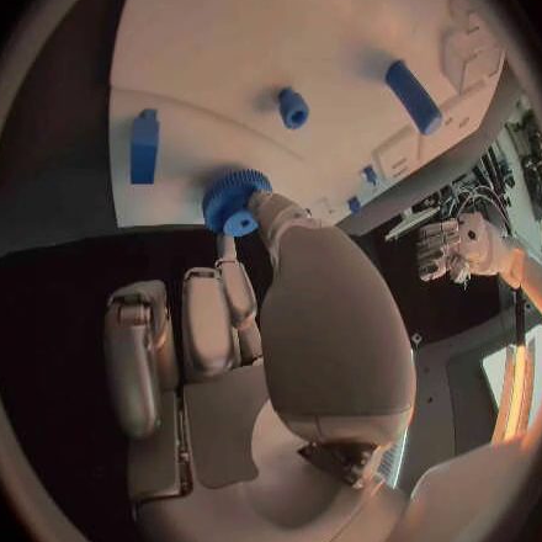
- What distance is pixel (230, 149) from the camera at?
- 10.0 centimetres
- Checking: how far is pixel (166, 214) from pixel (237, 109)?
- 10.8 centimetres
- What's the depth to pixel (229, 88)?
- 5.6 centimetres
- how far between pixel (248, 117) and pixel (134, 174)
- 6.2 centimetres
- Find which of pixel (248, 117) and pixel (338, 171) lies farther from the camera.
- pixel (338, 171)
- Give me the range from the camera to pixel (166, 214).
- 13.4 centimetres
